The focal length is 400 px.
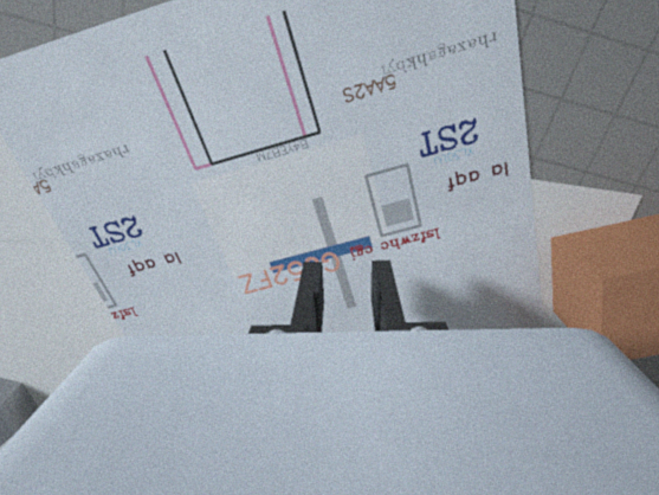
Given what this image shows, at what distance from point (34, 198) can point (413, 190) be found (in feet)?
0.549

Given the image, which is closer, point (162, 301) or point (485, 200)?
point (485, 200)

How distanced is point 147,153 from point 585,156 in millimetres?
187

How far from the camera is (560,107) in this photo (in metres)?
0.160

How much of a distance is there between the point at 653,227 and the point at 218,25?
19.8cm

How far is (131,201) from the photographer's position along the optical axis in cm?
17.9

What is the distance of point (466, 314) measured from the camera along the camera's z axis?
20.1cm

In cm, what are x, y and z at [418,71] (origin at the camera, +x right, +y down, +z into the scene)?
(3.5, -6.9, 15.5)

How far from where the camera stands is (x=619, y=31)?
0.488 feet

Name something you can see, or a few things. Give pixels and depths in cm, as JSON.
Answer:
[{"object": "nut", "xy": [0, 405], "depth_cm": 21.0}, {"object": "block", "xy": [643, 281], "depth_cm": 14.7}]

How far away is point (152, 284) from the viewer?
197 millimetres

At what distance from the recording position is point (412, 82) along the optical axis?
0.157m

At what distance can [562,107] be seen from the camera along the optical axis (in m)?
0.160

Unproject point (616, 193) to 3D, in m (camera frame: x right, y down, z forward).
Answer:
(0.128, -0.024, 0.174)

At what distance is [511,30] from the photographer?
0.487ft

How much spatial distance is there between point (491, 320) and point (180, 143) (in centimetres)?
17.0
